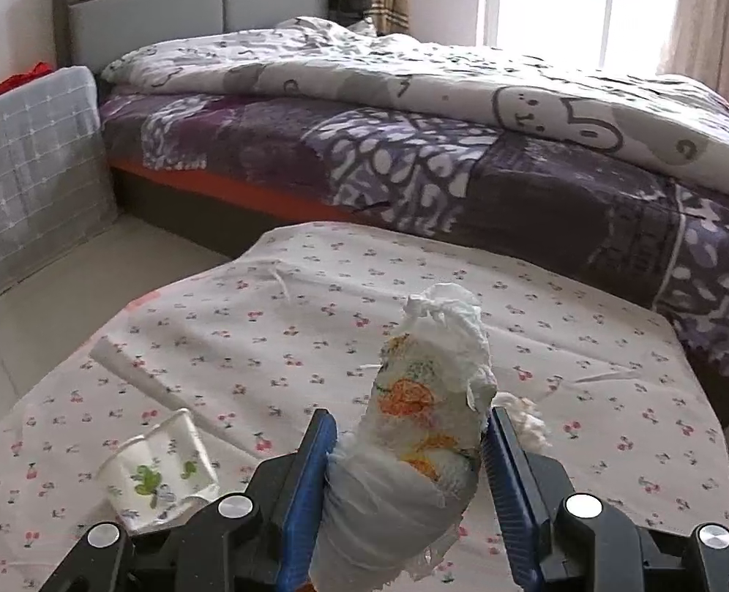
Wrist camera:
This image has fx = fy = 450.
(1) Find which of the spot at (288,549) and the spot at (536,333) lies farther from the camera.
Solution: The spot at (536,333) is farther.
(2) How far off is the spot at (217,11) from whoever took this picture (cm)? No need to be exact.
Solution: The camera is 161 cm from the spot at (217,11).
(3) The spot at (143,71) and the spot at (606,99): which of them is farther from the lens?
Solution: the spot at (143,71)
